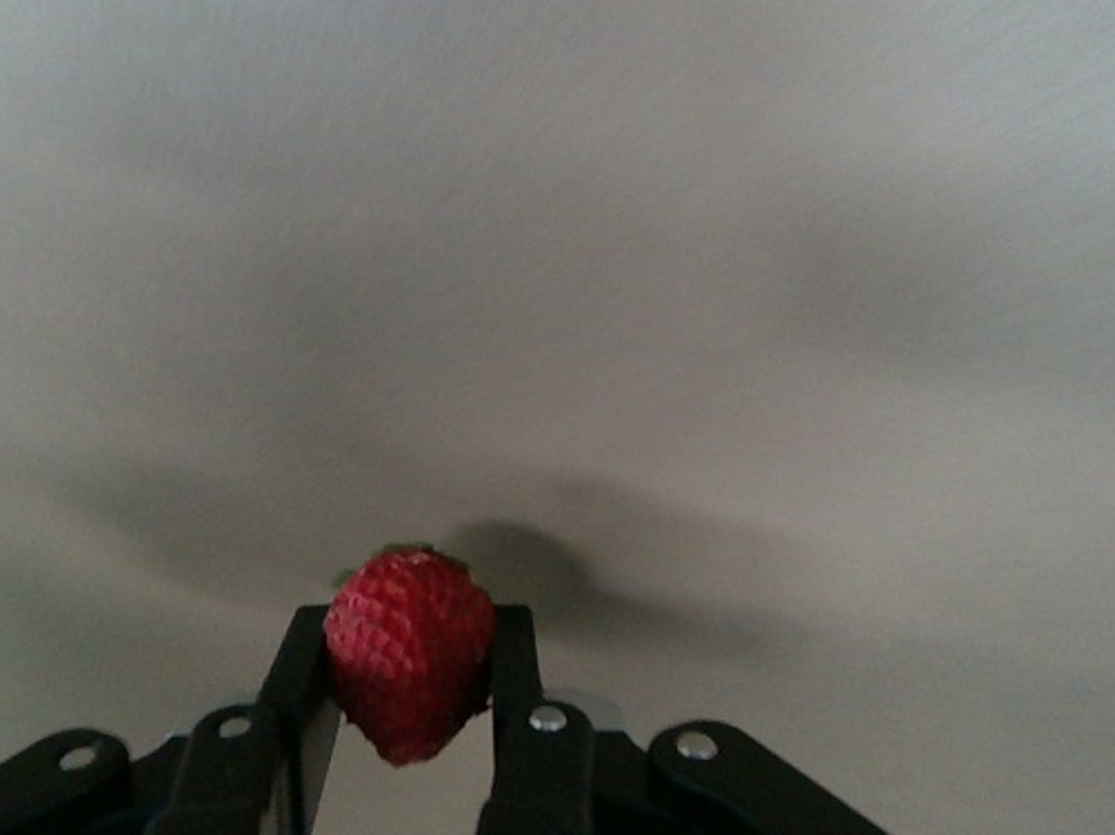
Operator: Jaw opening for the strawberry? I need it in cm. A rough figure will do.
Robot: ~3 cm.
